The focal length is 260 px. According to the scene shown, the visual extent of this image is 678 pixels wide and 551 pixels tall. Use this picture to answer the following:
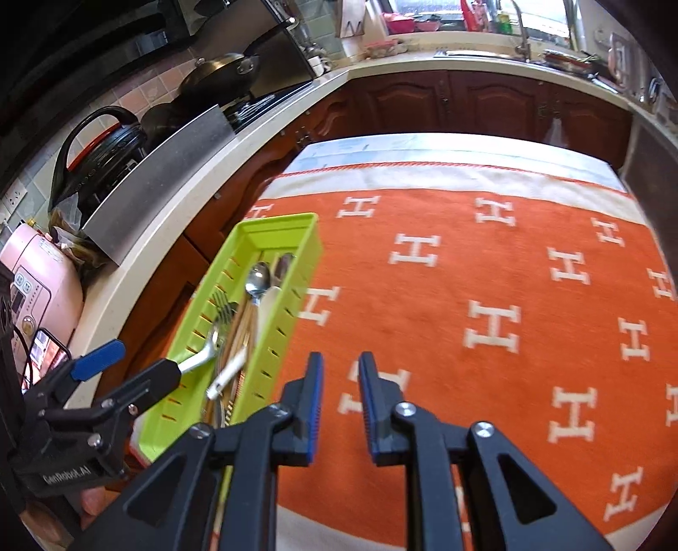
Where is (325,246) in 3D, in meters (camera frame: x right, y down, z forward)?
(-0.017, -0.054, 0.303)

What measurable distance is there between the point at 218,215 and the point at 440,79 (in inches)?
32.09

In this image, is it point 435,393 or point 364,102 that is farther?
point 364,102

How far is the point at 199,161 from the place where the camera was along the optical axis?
1.265 feet

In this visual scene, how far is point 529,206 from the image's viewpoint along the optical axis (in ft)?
0.809

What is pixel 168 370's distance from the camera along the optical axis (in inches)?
4.43

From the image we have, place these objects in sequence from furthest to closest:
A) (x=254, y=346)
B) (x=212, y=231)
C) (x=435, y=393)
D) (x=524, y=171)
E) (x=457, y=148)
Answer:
(x=212, y=231) > (x=457, y=148) > (x=524, y=171) > (x=254, y=346) > (x=435, y=393)

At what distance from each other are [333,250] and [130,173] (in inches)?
13.54

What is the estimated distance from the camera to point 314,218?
0.869 feet

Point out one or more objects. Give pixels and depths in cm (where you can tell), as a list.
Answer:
- white spoon [269, 301]
- pink appliance [38, 276]
- tray [276, 221]: 29.2 cm

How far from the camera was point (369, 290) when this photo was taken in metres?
0.251

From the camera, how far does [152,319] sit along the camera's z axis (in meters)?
0.328

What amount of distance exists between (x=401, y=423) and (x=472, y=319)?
160 mm

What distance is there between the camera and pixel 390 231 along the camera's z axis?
28.7 centimetres

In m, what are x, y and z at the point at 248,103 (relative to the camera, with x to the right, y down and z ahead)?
(-0.286, -0.592, 0.616)

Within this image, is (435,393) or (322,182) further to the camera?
(322,182)

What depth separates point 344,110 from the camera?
2.413ft

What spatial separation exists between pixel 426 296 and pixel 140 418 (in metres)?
0.386
